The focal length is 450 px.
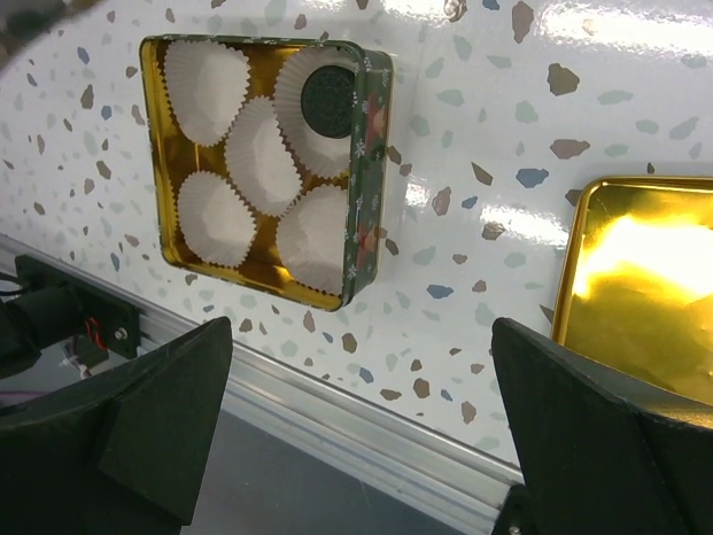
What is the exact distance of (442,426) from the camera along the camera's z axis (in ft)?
1.210

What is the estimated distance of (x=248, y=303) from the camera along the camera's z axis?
0.421 metres

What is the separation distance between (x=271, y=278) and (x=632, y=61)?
0.896 feet

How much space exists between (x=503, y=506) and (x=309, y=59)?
36.6 cm

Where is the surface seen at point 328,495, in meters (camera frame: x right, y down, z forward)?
(-0.028, 0.231, 0.452)

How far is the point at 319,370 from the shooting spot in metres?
0.409

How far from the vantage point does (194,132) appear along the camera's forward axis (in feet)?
1.145

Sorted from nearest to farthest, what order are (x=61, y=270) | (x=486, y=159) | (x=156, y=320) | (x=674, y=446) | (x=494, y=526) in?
(x=674, y=446) → (x=486, y=159) → (x=494, y=526) → (x=156, y=320) → (x=61, y=270)

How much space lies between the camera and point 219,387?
13.6 cm

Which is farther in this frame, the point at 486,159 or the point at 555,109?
the point at 486,159

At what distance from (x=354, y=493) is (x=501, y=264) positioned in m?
0.276

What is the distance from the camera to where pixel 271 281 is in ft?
1.158

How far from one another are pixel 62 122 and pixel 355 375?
38.3 centimetres

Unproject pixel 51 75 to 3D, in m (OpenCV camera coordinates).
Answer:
(-0.294, -0.185, 0.438)

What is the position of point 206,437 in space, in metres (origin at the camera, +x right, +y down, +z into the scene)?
(-0.042, 0.047, 0.125)

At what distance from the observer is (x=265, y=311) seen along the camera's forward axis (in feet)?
1.362

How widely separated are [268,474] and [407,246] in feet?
1.028

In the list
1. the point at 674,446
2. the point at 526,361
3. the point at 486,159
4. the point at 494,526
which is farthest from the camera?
the point at 494,526

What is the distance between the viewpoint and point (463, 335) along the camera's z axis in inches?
13.16

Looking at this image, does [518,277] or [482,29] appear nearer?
[482,29]

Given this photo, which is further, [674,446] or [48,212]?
[48,212]

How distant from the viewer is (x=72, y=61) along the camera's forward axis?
42.0cm

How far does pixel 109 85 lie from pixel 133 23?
64 millimetres
